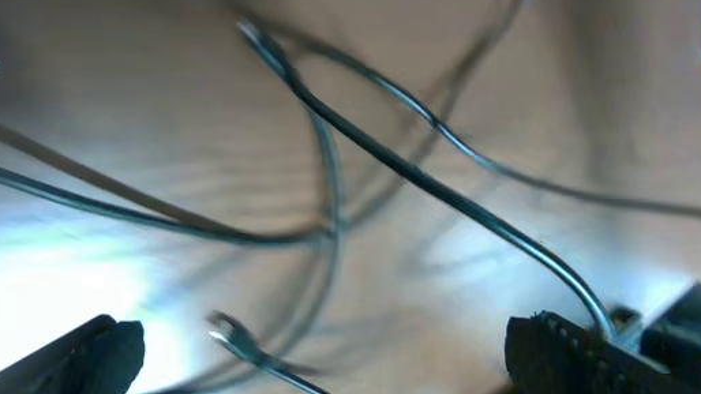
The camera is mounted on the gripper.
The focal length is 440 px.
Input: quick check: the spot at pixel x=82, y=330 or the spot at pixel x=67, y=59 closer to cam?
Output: the spot at pixel x=82, y=330
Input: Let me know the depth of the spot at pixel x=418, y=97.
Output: about 250 mm
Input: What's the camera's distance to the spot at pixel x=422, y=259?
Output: about 283 mm
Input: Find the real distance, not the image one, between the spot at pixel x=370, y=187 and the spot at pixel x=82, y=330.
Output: about 176 mm
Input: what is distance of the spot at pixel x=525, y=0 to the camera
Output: about 295 mm
